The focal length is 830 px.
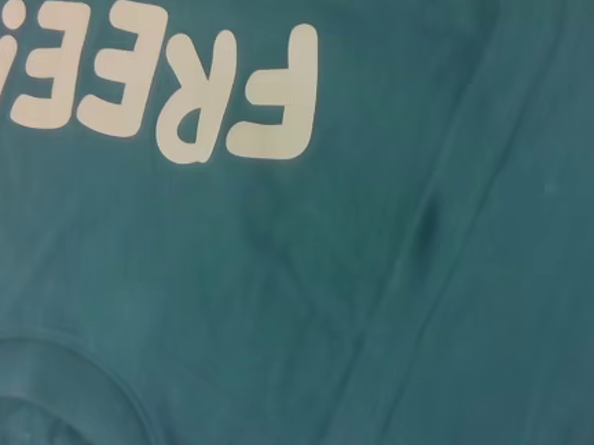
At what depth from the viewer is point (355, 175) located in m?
0.282

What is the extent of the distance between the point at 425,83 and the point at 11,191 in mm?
191

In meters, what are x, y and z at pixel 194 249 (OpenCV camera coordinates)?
(-0.038, 0.010, 0.310)

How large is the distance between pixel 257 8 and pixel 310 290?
108 millimetres

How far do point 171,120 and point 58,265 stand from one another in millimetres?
77

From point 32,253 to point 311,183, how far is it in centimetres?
13.4

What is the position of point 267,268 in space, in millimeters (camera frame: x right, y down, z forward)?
(-10, 16, 294)

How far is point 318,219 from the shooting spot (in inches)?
11.28

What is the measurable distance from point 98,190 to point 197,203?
51 mm

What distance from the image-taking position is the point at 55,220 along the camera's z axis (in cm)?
34.9

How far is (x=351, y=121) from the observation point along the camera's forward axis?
0.285m

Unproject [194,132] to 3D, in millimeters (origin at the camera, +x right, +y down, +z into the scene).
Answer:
(-39, -34, 319)

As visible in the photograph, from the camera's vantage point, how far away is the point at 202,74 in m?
0.322

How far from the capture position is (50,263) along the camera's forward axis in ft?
1.140

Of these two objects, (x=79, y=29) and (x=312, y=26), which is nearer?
(x=312, y=26)

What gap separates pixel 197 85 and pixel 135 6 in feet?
0.165

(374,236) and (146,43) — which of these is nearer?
(374,236)

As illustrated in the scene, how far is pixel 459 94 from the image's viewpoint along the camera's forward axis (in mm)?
268

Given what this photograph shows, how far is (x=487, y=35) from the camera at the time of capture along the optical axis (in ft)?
0.875

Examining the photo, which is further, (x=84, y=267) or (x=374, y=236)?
(x=84, y=267)

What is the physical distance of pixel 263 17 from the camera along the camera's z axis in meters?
0.311
